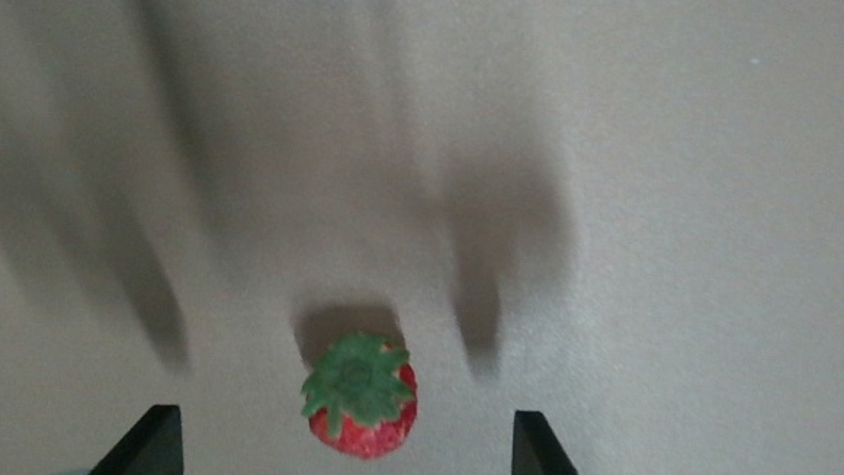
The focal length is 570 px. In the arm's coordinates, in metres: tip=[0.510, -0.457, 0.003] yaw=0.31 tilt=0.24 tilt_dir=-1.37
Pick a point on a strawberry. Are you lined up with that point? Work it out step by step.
Strawberry: at (360, 394)
Where the gripper would land: (348, 441)
Offset right in the image ~ 0.005 m
Offset up in the image ~ 0.018 m
Image right, in the arm's axes = (cos(yaw), sin(yaw)) = (cos(0.31), sin(0.31)) = (0.952, 0.305)
Image up, in the arm's axes = (-sin(yaw), cos(yaw)) = (-0.305, 0.952)
Move = offset right * image right + offset up * image up = 0.005 * (0.952, 0.305) + 0.018 * (-0.305, 0.952) = (-0.001, 0.019) m
Goal = tip + move = (0.510, -0.457) + (-0.001, 0.019) = (0.509, -0.438) m
Distance to move = sqrt((-0.001)**2 + 0.019**2) = 0.019 m
Lined up (within 0.02 m)? 0.019 < 0.02, so yes
